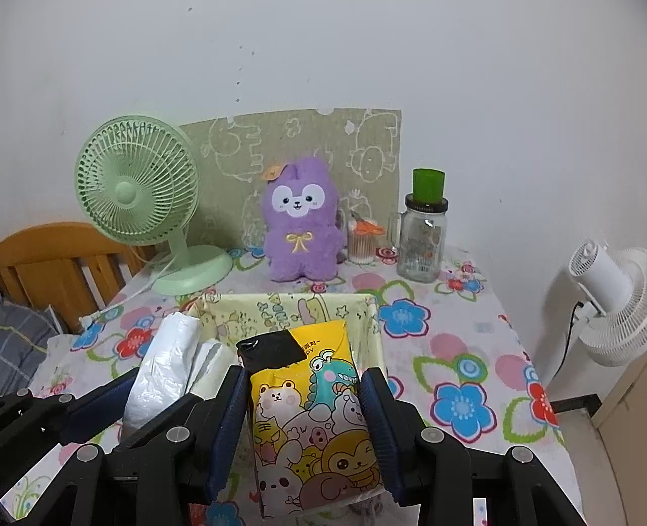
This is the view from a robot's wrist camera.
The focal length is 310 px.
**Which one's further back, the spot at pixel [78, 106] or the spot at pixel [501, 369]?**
spot at pixel [78, 106]

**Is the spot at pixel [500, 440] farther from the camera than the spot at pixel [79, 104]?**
No.

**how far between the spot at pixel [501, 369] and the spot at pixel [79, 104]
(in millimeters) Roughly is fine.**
973

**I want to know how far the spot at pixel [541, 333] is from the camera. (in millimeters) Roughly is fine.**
727

